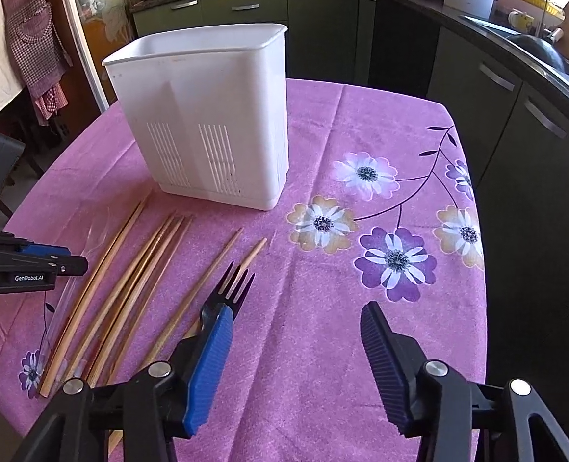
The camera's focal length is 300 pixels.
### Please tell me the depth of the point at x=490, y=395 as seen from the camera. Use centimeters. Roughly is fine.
6

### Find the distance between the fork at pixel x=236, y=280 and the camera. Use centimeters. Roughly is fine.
24

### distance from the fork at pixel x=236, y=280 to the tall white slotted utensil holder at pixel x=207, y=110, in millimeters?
132

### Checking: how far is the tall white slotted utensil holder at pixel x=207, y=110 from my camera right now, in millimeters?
199

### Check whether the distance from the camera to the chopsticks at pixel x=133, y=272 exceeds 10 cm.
yes

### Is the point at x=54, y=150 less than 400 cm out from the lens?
yes

